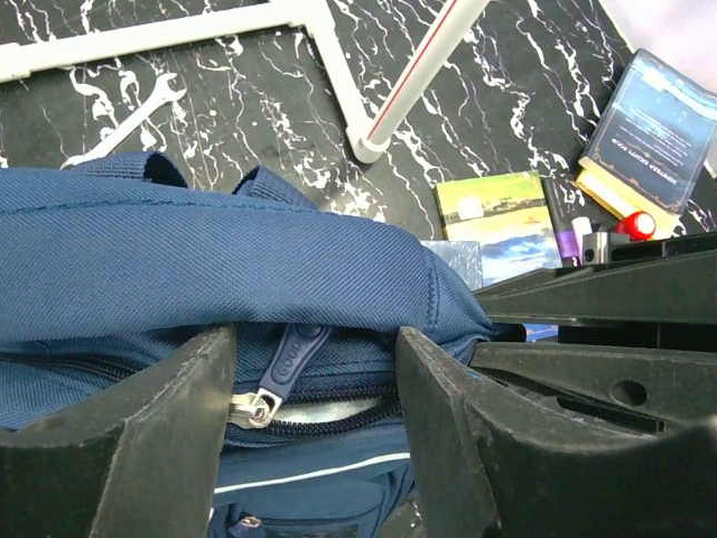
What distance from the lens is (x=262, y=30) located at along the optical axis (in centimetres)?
58.9

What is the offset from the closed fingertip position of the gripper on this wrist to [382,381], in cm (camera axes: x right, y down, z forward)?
(2.2, 1.7, 0.9)

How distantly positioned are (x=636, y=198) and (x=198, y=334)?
66.9 cm

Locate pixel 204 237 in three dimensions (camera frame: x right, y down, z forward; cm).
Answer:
(-4.3, -0.9, 13.3)

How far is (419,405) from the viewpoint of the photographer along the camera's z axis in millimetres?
116

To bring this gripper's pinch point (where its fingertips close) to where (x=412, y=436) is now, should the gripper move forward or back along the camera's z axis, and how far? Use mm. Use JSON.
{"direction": "back", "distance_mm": 23}

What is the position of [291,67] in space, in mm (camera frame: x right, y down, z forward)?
(-82, -247, 591)

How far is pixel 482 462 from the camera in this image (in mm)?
74

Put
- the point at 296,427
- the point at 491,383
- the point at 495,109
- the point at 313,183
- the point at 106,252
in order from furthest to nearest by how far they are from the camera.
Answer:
the point at 495,109, the point at 313,183, the point at 296,427, the point at 106,252, the point at 491,383

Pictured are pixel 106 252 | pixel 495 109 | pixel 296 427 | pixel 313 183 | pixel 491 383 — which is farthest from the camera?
pixel 495 109

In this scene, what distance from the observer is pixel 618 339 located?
6.68 inches

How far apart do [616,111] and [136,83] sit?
2.029ft

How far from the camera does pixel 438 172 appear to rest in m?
0.621

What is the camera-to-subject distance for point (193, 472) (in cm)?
10.0

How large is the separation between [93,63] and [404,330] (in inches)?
21.80

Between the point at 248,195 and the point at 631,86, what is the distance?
71.5cm

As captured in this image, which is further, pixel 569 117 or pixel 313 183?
pixel 569 117

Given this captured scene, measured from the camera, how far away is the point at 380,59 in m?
0.628

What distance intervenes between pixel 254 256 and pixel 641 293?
0.117 meters

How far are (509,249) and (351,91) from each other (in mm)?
273

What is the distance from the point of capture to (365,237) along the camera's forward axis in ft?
0.502

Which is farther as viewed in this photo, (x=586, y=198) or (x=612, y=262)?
(x=586, y=198)

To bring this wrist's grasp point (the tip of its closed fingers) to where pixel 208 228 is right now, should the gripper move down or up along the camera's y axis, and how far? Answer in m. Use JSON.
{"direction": "up", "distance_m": 0.031}

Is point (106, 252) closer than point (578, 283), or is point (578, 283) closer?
point (106, 252)

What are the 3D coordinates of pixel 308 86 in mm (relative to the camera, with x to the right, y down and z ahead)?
(-62, -223, 592)

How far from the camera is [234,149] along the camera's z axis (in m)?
0.551

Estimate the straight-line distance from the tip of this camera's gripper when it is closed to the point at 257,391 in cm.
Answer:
2.5
